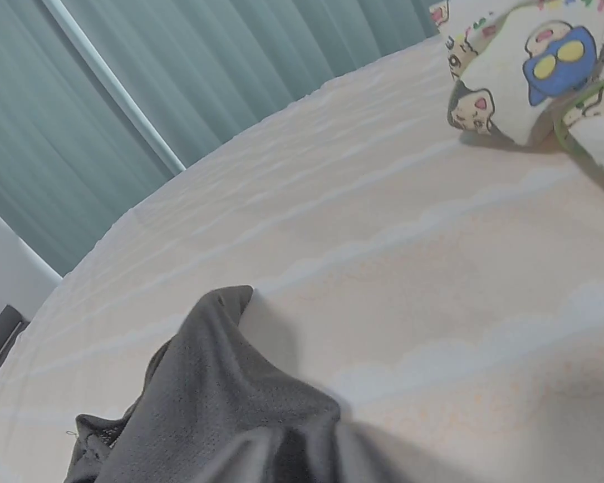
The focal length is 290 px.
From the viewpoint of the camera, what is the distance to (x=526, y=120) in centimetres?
12.4

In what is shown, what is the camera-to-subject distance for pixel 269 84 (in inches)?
46.39

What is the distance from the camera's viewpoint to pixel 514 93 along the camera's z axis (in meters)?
0.122

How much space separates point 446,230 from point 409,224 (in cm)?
2.2

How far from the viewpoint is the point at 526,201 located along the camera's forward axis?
118mm

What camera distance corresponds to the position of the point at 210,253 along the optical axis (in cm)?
26.2

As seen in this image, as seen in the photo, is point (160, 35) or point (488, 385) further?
point (160, 35)

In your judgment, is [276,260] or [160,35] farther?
[160,35]

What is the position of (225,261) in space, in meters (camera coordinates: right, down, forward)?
(-0.062, 0.016, 0.231)

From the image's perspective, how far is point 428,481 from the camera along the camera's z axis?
59 mm

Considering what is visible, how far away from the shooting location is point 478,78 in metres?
0.137

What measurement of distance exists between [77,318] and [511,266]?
0.537m

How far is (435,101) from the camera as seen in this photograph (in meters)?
0.280

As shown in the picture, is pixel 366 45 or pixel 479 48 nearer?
pixel 479 48

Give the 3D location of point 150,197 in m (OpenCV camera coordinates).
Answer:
(-0.593, -0.185, 1.061)

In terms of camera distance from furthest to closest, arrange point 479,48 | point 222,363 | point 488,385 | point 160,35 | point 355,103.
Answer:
point 160,35, point 355,103, point 479,48, point 222,363, point 488,385

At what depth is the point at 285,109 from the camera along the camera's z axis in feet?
2.730

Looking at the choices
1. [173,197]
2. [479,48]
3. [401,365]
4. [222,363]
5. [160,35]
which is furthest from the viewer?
[160,35]

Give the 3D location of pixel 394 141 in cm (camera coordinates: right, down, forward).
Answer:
(8.2, -9.0, 24.7)

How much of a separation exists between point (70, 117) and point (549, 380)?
1.894m

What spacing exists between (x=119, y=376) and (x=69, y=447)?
7.2 cm

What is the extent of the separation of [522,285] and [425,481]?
2.94 inches

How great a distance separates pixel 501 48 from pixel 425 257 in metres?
0.130
